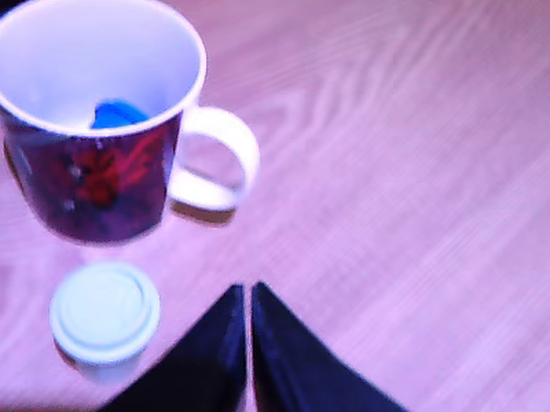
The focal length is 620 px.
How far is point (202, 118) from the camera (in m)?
0.233
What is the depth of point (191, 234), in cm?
28.0
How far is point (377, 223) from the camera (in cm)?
29.5
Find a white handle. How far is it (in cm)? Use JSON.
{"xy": [191, 188], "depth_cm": 26.6}
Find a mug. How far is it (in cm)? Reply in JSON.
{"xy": [74, 54], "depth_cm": 27.5}
